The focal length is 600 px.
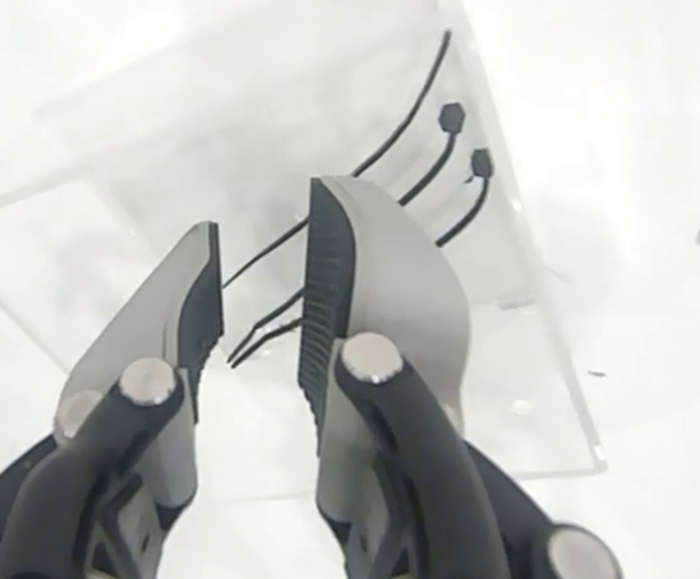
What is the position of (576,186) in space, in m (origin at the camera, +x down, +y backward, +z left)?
(-0.022, -0.129, -0.045)

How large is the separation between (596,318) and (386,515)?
96 mm

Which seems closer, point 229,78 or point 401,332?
point 401,332

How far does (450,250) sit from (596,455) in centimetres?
8.7

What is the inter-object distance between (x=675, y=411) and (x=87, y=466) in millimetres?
155

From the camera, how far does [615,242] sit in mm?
138

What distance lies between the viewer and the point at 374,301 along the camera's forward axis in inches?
3.55

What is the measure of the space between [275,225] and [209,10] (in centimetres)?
5.2

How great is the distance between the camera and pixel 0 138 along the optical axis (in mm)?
126

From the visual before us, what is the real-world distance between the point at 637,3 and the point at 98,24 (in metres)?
0.097

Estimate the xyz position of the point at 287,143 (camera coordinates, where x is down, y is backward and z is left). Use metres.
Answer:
(-0.032, -0.124, 0.014)

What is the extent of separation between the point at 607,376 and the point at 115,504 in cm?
13.3

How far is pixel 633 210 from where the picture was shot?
13.2 centimetres

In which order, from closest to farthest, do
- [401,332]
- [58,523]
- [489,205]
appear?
[58,523], [401,332], [489,205]

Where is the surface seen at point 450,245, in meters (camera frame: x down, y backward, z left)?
(-0.011, -0.140, -0.021)

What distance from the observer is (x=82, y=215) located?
0.141m

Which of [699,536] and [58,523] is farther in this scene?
[699,536]

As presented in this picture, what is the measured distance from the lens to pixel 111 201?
137 mm

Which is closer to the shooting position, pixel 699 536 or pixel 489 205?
pixel 489 205

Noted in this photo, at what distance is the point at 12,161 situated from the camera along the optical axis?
0.428ft

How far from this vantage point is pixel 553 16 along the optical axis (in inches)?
4.12

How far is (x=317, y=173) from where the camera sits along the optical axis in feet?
0.422

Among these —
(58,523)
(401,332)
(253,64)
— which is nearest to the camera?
(58,523)
